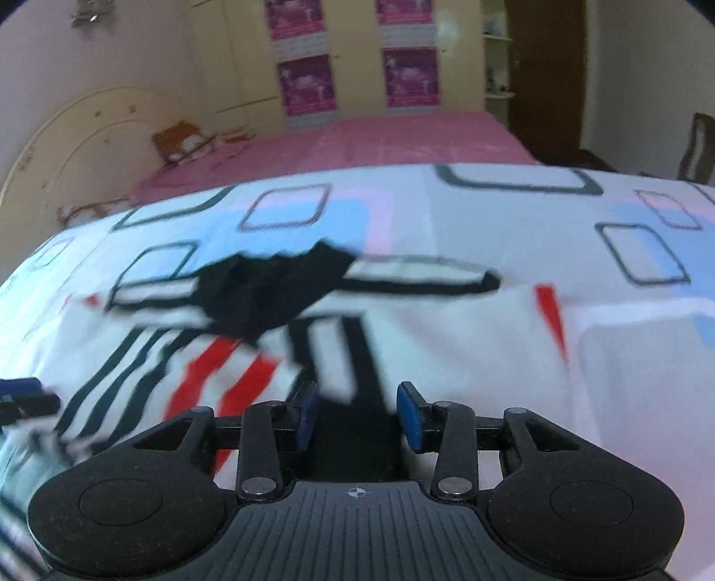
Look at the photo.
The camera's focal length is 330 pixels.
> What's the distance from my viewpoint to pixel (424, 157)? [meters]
Roughly 1.102 meters.
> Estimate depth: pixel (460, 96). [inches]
Roughly 79.4 inches.
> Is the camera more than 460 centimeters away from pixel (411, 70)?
No.
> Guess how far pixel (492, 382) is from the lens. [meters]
Roughly 0.184 meters.
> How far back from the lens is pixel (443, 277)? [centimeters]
Roughly 25.5 centimeters.
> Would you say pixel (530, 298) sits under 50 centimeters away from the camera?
Yes.
